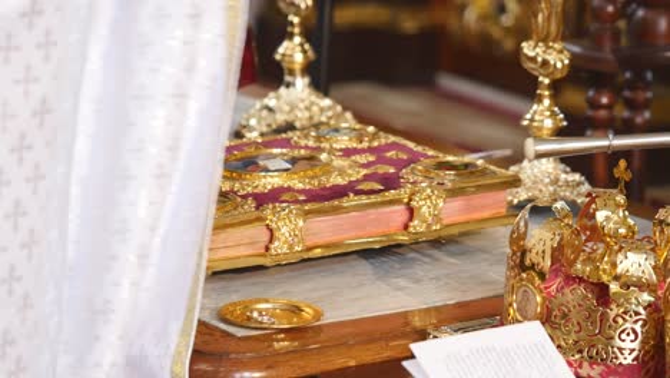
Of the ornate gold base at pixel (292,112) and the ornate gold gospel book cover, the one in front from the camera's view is the ornate gold gospel book cover.
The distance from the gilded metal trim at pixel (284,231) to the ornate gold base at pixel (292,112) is 1.9 feet.
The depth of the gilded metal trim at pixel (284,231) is 8.4 feet.
